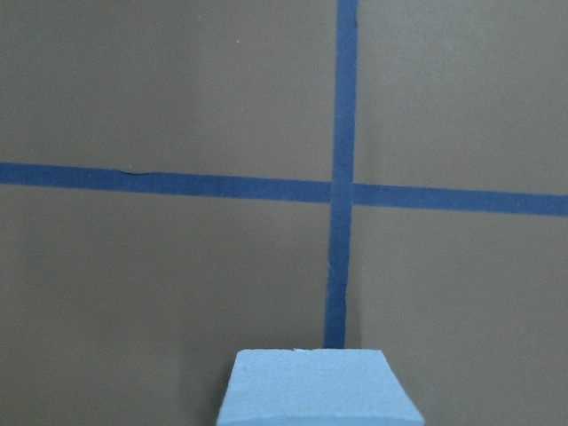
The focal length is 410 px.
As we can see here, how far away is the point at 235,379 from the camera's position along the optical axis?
139 millimetres

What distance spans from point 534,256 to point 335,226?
9.5 centimetres

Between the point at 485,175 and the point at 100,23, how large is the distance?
19.4 centimetres

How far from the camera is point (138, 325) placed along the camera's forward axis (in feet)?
0.622

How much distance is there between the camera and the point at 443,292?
0.628 feet

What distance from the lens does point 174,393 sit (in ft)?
0.620

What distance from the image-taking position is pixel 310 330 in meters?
0.190

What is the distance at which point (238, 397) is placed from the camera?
0.127 m

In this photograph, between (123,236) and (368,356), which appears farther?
(123,236)

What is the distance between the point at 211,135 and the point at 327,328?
4.13 inches

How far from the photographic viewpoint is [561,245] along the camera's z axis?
193 mm

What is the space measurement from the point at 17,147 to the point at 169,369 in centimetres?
12.5

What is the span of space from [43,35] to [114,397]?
0.565 ft

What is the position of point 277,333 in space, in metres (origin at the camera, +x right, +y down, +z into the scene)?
(-0.003, 0.055, 0.190)

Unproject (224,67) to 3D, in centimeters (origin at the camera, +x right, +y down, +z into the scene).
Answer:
(-2.8, -6.9, 19.3)

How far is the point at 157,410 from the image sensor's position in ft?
0.619

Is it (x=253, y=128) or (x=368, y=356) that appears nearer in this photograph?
(x=368, y=356)

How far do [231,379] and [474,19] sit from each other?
7.55 inches

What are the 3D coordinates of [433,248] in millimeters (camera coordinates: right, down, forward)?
(70, 16, 192)

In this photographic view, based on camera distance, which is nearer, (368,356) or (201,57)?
(368,356)

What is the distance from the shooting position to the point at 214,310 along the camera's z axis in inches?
7.48
